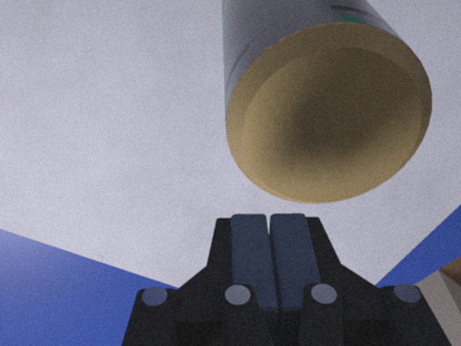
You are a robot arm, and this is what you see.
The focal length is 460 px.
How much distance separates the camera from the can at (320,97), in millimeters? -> 112mm
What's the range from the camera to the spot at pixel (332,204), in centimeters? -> 30.6cm
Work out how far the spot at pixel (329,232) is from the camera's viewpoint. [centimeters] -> 32.2cm
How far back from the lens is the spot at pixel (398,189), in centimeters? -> 30.1cm
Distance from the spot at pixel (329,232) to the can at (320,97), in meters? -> 0.223m
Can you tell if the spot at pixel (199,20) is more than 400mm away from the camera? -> no
